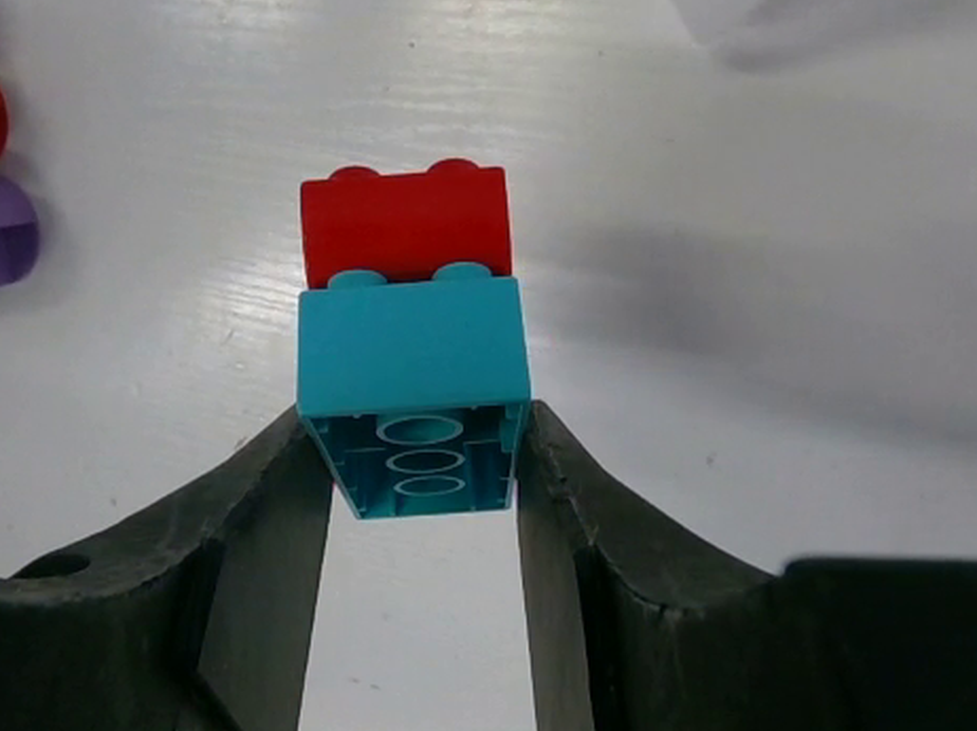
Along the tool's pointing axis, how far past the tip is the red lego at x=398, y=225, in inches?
~0.4 in
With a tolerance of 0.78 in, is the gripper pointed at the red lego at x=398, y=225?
no
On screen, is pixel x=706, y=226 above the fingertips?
yes
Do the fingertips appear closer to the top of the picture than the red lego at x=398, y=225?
no
